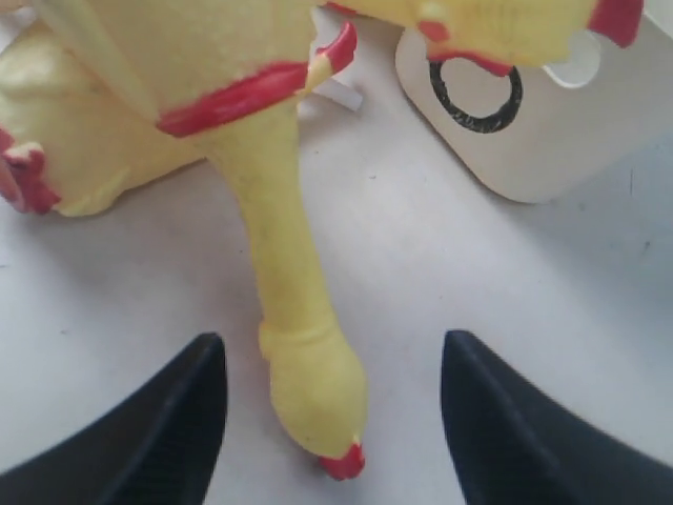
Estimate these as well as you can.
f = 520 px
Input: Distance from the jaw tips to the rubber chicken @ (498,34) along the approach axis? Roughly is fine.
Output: 9cm.
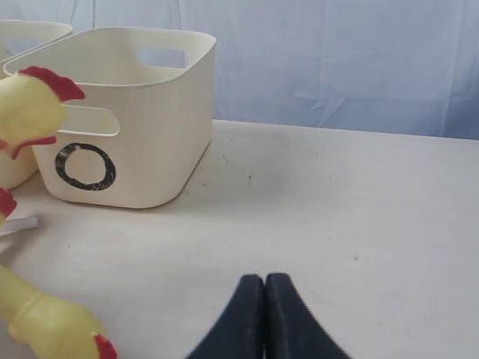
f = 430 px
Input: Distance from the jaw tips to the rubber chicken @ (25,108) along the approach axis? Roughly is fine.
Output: 21cm.
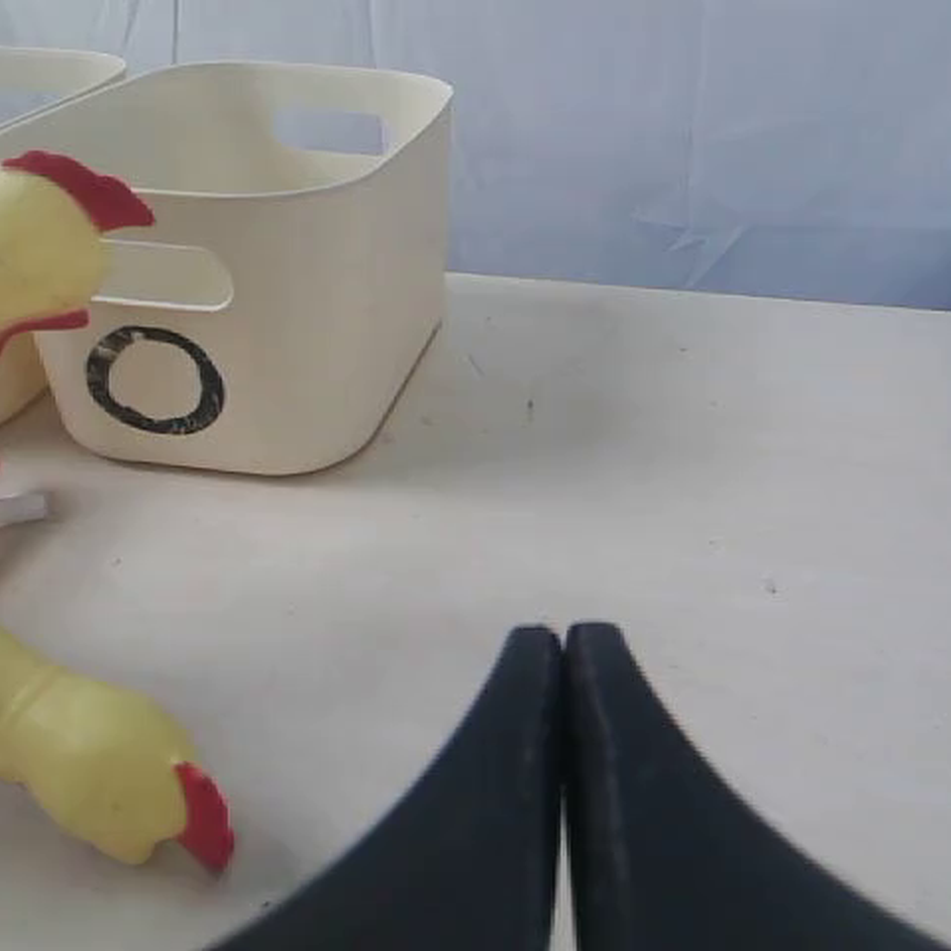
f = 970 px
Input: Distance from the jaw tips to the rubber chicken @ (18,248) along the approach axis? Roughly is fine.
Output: 21cm.
